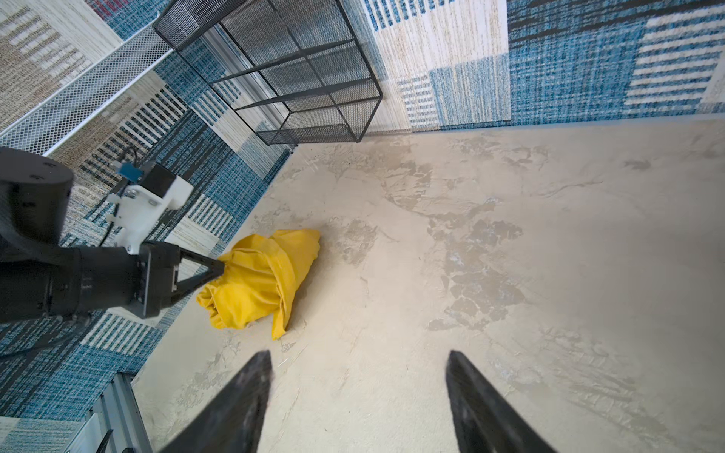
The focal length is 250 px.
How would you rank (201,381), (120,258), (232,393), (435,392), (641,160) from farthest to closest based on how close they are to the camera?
1. (201,381)
2. (641,160)
3. (435,392)
4. (120,258)
5. (232,393)

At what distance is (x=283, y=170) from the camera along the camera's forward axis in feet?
2.488

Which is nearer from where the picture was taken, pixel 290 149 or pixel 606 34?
pixel 606 34

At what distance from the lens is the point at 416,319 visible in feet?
1.119

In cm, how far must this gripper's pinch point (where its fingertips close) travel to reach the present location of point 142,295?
25.9

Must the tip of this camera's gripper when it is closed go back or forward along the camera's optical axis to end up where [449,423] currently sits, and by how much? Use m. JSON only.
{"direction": "forward", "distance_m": 0.174}

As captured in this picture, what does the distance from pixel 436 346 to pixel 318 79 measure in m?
0.548

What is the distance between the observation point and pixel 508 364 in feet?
0.889

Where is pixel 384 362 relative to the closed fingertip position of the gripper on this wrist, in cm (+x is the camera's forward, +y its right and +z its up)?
(23.8, 3.5, -12.0)

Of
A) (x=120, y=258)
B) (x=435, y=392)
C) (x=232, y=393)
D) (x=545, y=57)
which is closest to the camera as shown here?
(x=232, y=393)

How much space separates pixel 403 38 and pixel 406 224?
30.2 centimetres

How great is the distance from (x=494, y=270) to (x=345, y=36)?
461mm

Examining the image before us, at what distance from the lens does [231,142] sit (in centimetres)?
72.8

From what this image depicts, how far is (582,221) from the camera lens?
1.016 ft

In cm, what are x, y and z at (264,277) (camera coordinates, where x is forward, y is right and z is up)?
(39.6, -14.6, -7.9)

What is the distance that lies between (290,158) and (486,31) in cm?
57.2

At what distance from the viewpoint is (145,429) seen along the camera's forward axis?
1.533ft

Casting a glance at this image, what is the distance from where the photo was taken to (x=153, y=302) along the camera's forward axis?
0.245 metres

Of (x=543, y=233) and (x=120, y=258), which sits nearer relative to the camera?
(x=120, y=258)

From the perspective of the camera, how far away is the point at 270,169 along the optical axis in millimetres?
836

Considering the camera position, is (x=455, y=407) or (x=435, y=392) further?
(x=435, y=392)

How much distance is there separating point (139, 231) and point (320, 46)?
14.67 inches

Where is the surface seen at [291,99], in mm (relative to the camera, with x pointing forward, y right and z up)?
(678, -178, 308)

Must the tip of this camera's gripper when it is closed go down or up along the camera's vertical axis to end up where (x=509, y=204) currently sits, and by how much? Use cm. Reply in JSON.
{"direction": "up", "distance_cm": 7.6}

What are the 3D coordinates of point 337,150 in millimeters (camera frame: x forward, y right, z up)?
(674, -57, 180)

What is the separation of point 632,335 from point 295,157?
751 mm

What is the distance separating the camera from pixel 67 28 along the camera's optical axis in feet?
1.548
